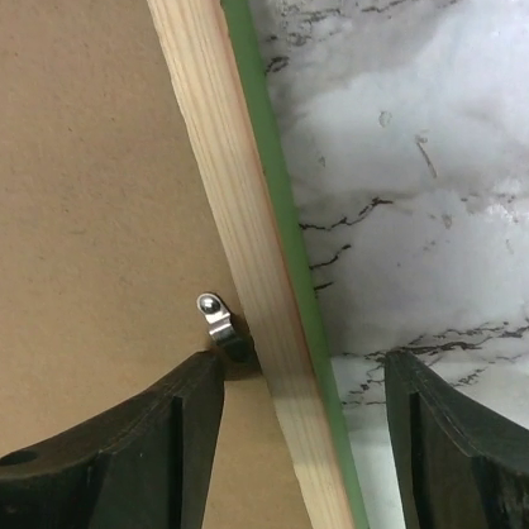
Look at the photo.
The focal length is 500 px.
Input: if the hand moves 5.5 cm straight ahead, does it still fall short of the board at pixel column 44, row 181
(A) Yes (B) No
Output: B
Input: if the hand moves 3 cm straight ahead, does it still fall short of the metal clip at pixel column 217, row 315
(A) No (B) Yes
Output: A
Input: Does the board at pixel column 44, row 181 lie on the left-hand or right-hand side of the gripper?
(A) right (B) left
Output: B
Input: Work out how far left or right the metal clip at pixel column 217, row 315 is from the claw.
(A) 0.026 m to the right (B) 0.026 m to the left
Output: B
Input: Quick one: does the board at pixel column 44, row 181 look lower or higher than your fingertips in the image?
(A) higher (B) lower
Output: A
